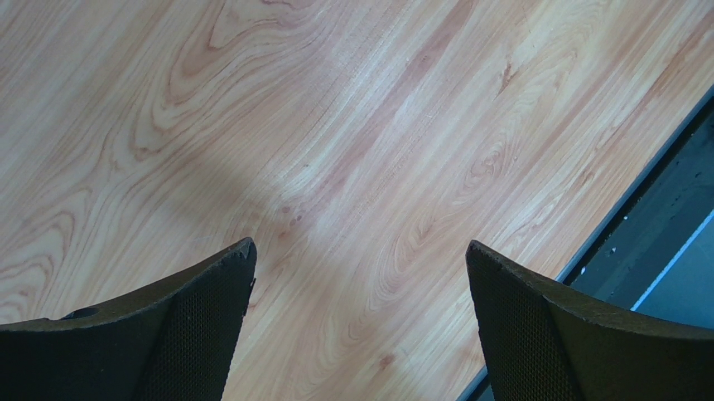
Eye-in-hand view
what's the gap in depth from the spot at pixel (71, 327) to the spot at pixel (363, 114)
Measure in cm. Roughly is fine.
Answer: 19
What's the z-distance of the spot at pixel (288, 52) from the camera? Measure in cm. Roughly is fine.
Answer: 22
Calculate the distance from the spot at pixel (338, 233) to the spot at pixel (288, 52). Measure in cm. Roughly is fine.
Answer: 13
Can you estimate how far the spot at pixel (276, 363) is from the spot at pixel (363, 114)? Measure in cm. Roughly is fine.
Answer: 21
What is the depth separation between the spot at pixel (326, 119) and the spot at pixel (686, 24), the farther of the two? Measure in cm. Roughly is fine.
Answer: 9
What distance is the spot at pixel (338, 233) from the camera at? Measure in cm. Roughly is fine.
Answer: 27
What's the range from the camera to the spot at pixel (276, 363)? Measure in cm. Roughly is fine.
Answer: 29
